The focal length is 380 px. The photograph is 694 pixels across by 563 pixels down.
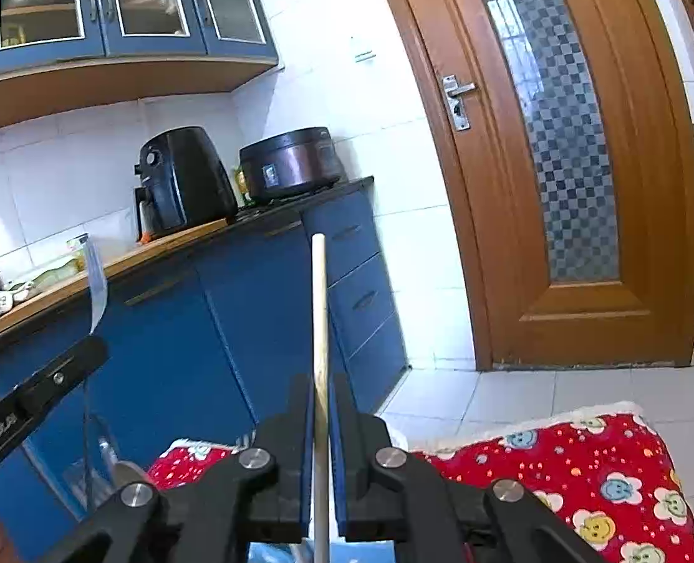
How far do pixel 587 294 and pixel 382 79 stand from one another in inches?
39.18

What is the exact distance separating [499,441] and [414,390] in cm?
113.3

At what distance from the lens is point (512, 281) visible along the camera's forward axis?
1.221 meters

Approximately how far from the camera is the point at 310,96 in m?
1.317

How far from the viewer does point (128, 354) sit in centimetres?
59.6

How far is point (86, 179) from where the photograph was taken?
3.140ft

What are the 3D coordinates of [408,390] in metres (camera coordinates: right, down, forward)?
(0.242, 0.419, 1.421)

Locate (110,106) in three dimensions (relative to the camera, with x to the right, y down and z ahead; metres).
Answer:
(-0.786, -0.604, 1.013)

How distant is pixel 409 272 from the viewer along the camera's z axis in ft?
4.638

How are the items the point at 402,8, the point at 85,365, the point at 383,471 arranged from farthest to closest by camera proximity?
1. the point at 402,8
2. the point at 85,365
3. the point at 383,471

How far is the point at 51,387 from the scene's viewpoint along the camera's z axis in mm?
129

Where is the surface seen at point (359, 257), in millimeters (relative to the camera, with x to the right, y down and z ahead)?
(42, -80, 1276)

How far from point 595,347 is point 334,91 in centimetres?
129.8

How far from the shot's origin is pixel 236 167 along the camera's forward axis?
4.874 ft

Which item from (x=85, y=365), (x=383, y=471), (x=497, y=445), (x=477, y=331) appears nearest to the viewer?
(x=383, y=471)

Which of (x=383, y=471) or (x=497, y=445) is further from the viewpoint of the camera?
(x=497, y=445)

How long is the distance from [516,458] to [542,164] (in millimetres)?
1012

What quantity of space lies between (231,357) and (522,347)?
1.015 meters

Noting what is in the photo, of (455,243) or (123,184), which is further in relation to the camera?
(455,243)

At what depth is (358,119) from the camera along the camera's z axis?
126.9 centimetres

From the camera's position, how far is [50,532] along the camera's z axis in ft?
1.310

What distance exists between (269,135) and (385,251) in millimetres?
669

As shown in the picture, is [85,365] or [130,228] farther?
[130,228]
